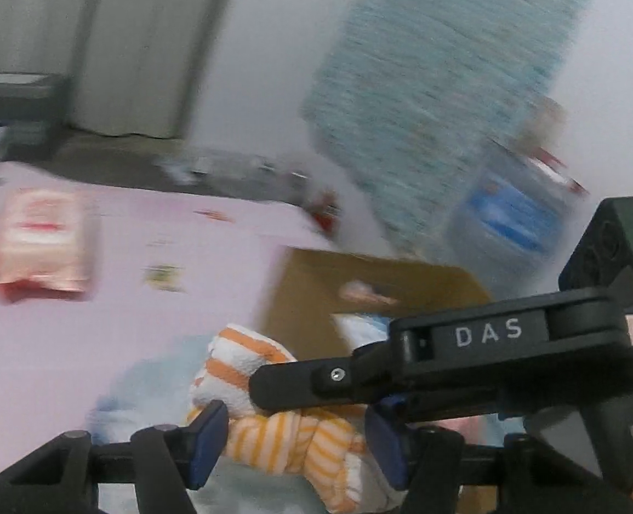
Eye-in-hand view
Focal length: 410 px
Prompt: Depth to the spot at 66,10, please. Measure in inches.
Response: Around 62.6 in.

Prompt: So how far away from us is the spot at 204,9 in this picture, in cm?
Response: Around 188.7 cm.

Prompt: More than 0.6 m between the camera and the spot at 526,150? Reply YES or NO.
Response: YES.

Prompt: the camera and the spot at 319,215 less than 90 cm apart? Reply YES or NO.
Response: NO.

